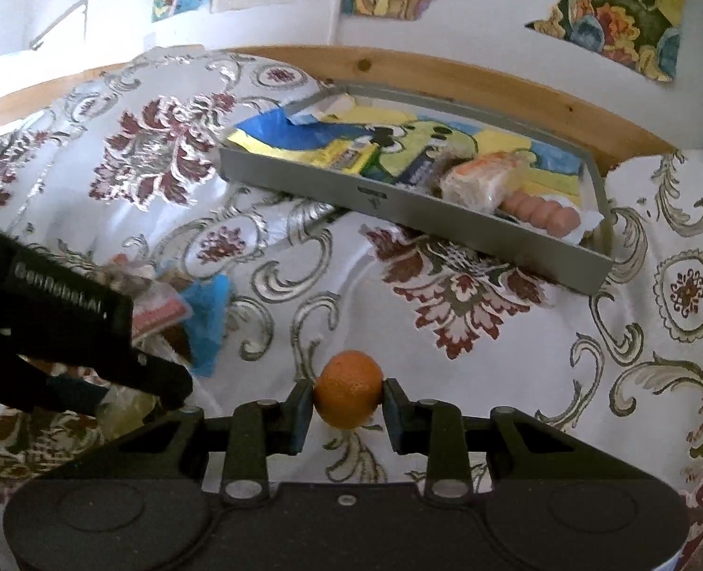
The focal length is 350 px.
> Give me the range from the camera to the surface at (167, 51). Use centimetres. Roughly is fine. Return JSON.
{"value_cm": 39}
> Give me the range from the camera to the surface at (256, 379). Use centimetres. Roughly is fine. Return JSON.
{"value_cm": 21}
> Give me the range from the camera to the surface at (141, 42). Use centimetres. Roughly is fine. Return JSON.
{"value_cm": 64}
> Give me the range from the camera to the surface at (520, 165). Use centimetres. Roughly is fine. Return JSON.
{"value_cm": 27}
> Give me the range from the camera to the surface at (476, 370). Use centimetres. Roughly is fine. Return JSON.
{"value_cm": 19}
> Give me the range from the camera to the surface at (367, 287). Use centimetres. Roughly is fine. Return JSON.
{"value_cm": 23}
